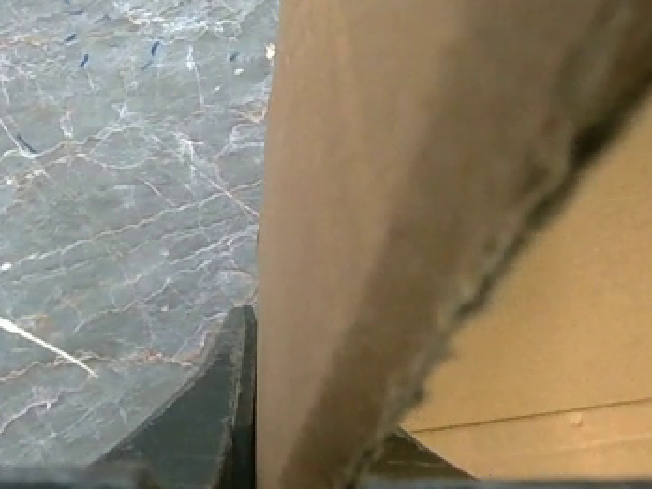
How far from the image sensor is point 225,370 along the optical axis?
111 mm

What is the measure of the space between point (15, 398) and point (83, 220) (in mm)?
64

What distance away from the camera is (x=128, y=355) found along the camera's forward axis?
0.229m

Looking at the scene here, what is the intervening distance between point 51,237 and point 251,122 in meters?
0.084

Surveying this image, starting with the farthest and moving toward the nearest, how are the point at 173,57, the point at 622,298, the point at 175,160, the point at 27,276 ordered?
the point at 173,57 > the point at 175,160 > the point at 27,276 > the point at 622,298

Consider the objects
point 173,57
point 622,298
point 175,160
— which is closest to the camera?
point 622,298

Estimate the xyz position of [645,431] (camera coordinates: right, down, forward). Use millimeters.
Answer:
(80, 47, 189)

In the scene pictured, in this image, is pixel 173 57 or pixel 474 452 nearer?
pixel 474 452

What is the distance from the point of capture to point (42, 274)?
238 millimetres

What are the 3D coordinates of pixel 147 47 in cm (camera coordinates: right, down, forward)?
(-7.1, -7.8, 28.4)

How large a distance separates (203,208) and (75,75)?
0.078 metres

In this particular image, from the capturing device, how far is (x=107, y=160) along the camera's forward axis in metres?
0.260

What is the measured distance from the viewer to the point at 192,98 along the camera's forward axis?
27.5 cm

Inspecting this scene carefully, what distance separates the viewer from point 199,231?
0.251m

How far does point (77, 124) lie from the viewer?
0.265m

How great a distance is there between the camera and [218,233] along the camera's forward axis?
0.823 ft

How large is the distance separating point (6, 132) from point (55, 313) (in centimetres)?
7.6

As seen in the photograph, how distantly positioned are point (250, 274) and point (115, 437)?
68 mm

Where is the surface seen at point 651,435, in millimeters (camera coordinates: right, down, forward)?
(81, 48, 189)

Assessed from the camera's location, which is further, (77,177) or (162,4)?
(162,4)

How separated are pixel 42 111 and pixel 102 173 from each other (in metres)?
0.037

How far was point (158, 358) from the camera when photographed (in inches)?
9.02
